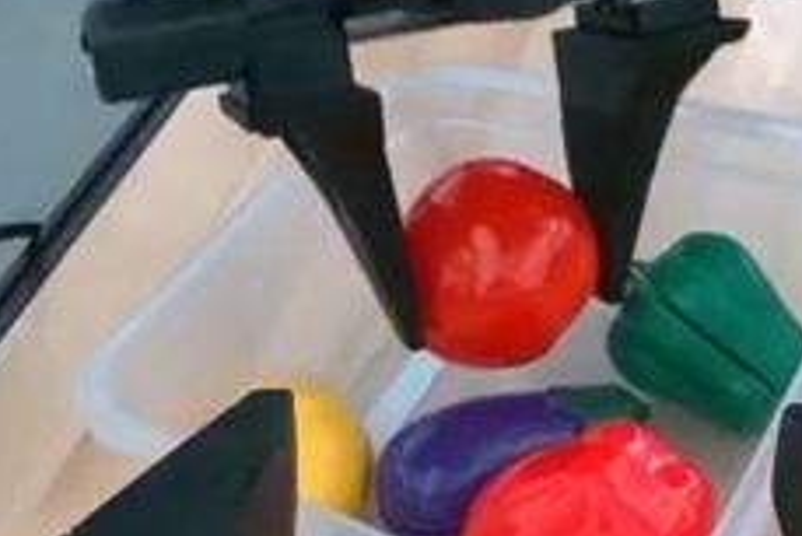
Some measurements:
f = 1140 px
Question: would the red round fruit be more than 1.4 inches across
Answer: Yep

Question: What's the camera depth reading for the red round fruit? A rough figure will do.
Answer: It's about 11 inches away.

